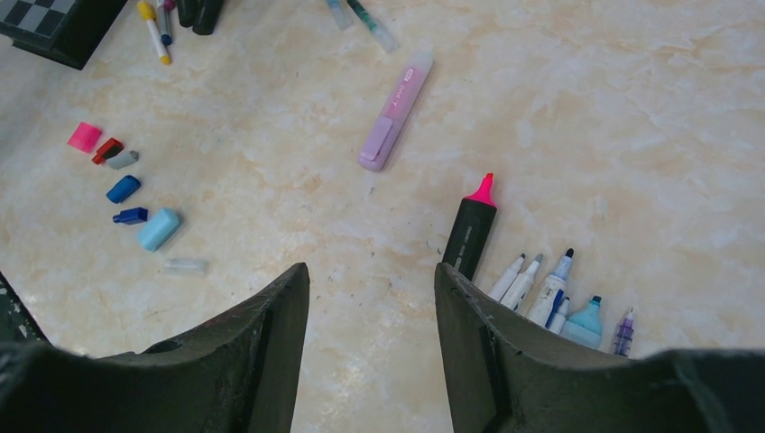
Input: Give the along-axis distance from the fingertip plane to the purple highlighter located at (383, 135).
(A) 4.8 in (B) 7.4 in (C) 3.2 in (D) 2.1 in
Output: (B) 7.4 in
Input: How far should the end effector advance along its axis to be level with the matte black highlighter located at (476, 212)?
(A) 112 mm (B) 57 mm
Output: (A) 112 mm
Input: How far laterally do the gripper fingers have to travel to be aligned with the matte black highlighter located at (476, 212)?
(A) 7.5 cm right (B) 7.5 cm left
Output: (A) 7.5 cm right
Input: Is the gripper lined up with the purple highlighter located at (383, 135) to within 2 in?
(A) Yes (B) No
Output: (B) No
